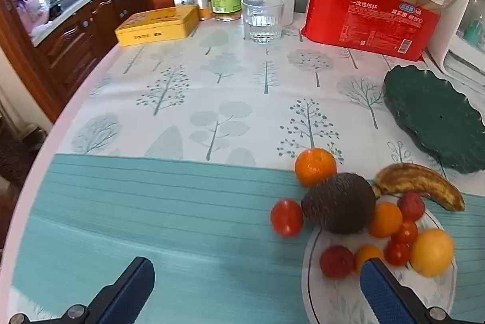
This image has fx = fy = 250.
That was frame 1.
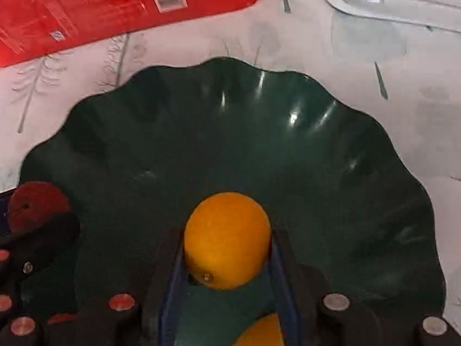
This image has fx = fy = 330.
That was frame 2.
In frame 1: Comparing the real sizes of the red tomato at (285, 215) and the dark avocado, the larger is the dark avocado.
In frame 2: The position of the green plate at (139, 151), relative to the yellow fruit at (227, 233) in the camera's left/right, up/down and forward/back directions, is 5.1 centimeters left, 2.6 centimeters up and 8.5 centimeters forward.
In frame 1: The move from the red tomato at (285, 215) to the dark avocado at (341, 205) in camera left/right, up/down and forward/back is 4.7 centimeters right, 1.1 centimeters up and 2.2 centimeters back.
